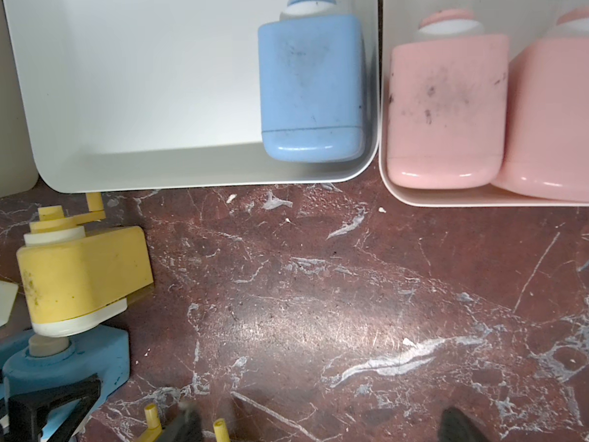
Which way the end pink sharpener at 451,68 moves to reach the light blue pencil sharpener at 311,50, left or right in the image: left.
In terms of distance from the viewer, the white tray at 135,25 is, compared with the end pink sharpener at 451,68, farther.
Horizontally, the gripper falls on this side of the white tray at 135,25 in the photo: right
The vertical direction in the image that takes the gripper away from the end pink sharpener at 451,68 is down.
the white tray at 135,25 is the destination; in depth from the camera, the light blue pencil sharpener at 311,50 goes farther
